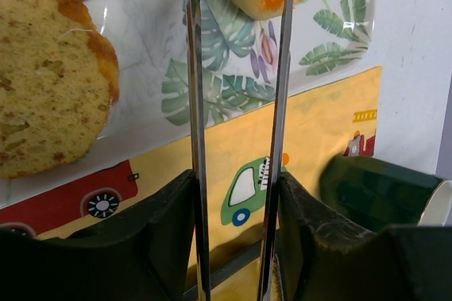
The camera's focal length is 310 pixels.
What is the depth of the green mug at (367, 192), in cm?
30.5
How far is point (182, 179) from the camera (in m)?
0.13
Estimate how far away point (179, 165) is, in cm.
22.5
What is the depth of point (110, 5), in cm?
16.2
